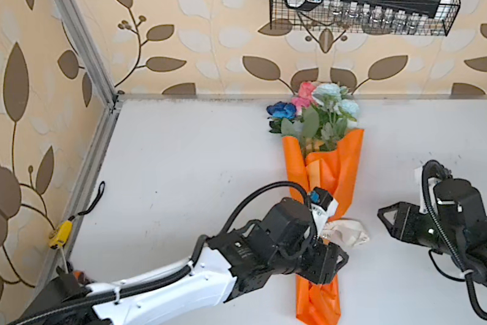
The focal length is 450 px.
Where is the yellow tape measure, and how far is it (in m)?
(60, 237), 0.975 m
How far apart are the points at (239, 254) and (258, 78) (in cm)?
70.3
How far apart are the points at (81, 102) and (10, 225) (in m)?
0.404
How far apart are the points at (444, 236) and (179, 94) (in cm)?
85.9
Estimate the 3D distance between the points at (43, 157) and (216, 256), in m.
0.600
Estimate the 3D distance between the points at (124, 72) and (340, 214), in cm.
69.8
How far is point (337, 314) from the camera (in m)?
0.833
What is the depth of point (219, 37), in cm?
112.2
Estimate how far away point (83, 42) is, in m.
1.115
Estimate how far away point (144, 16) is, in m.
1.080
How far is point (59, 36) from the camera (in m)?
1.060
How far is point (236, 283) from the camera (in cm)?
58.3
